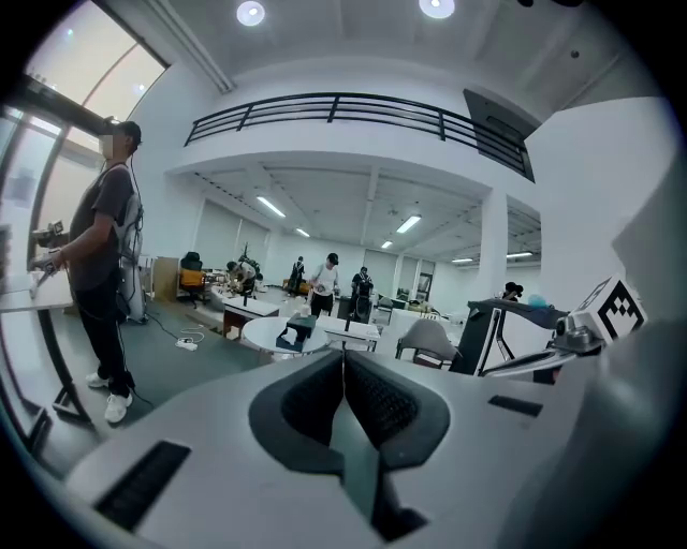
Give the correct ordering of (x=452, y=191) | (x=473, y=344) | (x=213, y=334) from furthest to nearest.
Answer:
1. (x=452, y=191)
2. (x=213, y=334)
3. (x=473, y=344)

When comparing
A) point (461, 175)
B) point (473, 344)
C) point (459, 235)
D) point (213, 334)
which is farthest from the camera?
point (459, 235)

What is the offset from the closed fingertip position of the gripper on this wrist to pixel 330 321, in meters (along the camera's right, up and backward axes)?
(-0.170, -0.544, -1.764)

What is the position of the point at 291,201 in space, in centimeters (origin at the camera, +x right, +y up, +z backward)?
(-133.5, 179.0, -386.1)

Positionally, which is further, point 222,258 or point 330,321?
point 222,258

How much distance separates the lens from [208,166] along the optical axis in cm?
192.3

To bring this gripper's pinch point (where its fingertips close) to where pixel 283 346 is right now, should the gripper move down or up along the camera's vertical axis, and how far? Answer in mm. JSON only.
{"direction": "down", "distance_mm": 314}

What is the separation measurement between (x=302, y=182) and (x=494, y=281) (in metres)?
3.474

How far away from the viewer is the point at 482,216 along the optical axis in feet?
5.585

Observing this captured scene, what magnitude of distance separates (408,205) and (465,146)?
156.4 centimetres

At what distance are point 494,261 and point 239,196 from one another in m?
5.647

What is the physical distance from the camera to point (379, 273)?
6.337 meters

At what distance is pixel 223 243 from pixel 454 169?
5.658 m

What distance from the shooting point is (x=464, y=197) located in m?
2.281

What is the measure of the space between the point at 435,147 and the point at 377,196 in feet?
5.267

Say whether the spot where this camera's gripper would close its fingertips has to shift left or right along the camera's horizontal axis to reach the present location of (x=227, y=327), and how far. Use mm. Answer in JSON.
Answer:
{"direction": "left", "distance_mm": 1517}

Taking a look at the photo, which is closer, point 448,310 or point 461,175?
point 461,175

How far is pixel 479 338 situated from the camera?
1.004m

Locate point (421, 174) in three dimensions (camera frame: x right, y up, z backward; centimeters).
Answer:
(93.9, 117.6, -169.4)

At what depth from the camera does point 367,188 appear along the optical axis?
2779mm

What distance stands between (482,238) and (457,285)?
190.99 inches

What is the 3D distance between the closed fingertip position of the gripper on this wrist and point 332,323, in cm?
178.0

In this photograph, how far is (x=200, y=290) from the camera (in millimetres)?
3160

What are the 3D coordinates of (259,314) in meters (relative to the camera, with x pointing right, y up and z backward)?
(-0.958, -0.498, -1.691)

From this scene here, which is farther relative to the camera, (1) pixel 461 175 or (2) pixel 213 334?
(2) pixel 213 334

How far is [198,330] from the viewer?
167.0 cm

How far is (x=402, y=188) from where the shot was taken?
2.546 metres
